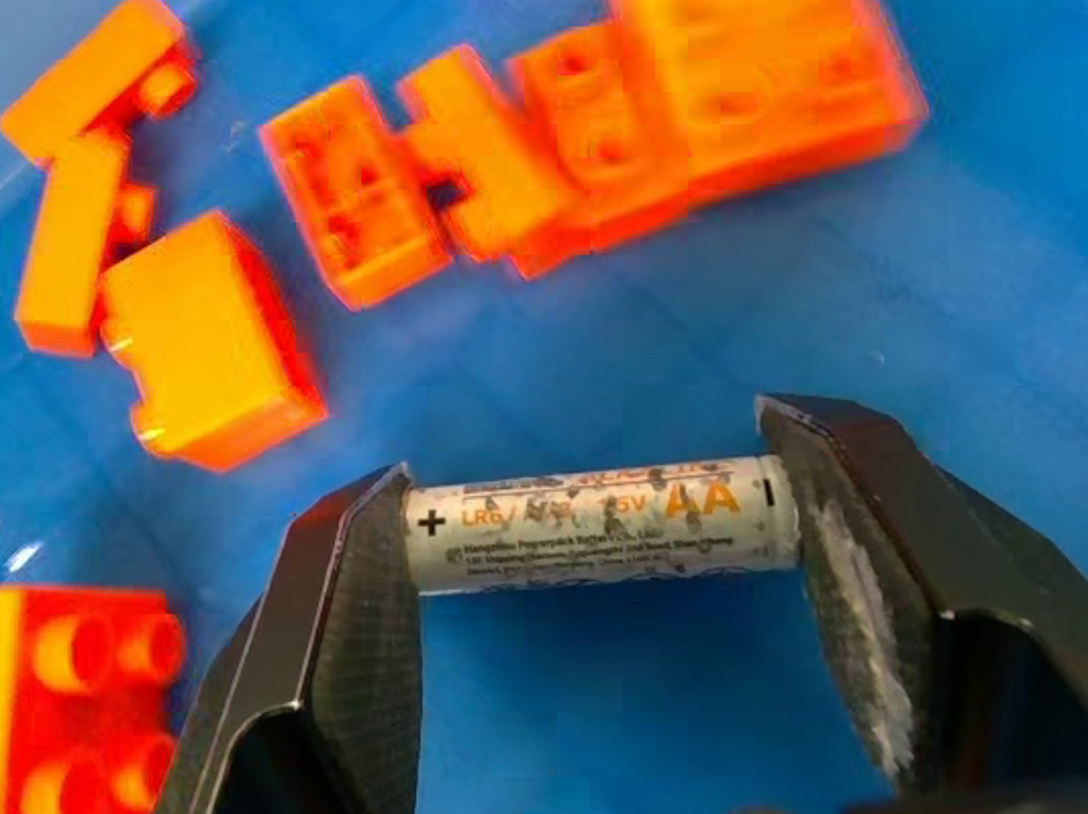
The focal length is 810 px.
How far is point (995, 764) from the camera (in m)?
0.063
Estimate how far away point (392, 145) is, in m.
0.116
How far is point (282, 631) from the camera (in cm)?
7.0
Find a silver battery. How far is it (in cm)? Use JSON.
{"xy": [601, 527], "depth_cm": 9.4}
